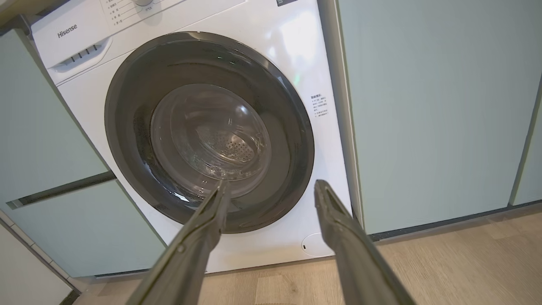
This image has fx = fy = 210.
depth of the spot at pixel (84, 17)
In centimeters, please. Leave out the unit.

42.0

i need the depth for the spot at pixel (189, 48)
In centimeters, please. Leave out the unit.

41.7

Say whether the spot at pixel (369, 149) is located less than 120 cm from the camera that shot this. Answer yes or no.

Yes

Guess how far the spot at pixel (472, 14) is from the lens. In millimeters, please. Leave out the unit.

399

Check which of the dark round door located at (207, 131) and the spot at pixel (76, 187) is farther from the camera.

spot at pixel (76, 187)

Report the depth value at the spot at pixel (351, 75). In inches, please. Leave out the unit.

17.9

